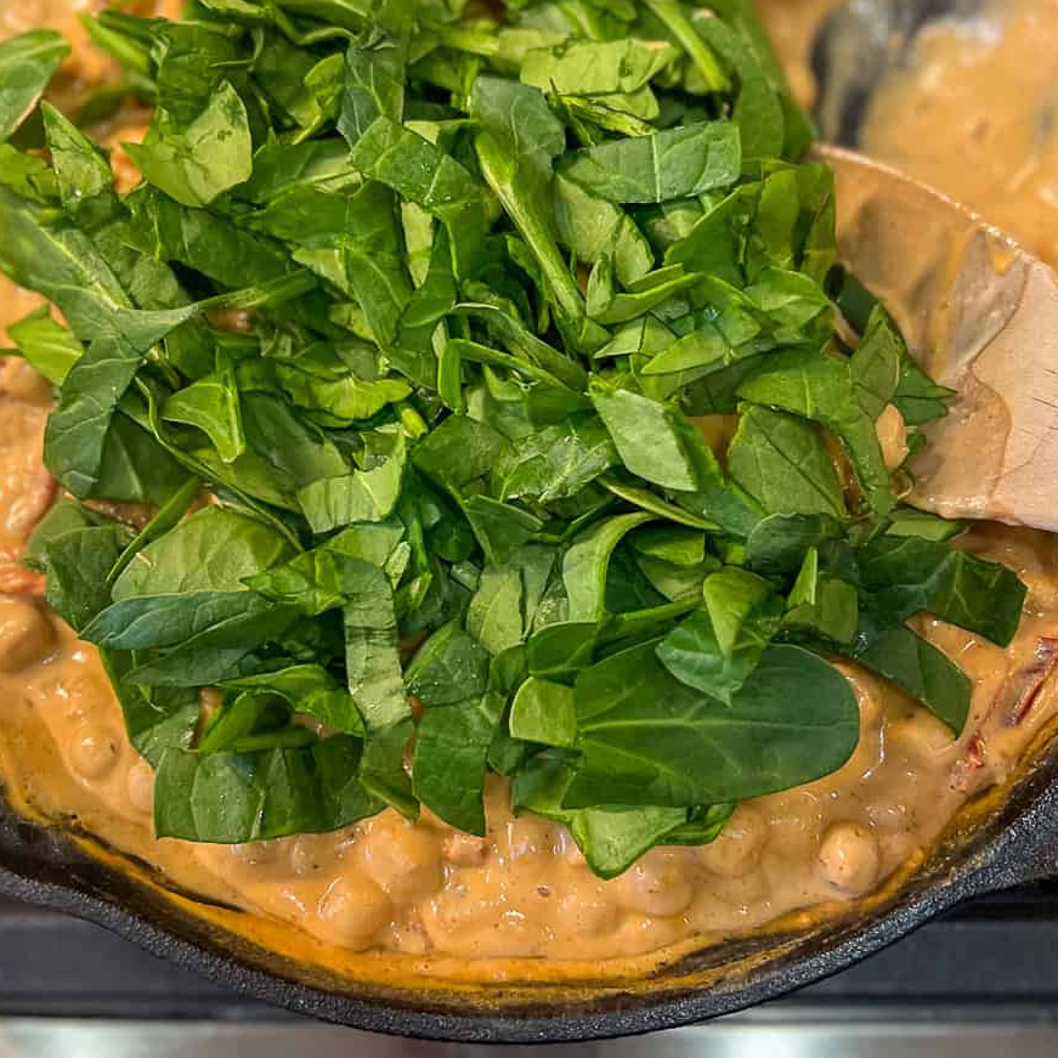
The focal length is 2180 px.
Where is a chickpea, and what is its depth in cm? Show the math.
Location: (401, 856)
Opposite edges: (371, 822), (431, 892)
Span in pixels = sqrt((431 - 371)^2 + (892 - 822)^2) = 92 px
Actual span: about 1.7 cm
Distance from the camera = focal length * actual span / span in pixels = 2180 * 1.7 / 92 = 40.3 cm
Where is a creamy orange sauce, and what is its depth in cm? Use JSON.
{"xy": [940, 119], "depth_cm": 45.1}
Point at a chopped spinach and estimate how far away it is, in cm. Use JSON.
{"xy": [470, 345], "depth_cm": 38.4}
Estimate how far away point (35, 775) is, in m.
0.411
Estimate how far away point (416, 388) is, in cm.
39.4
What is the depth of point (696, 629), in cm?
37.5
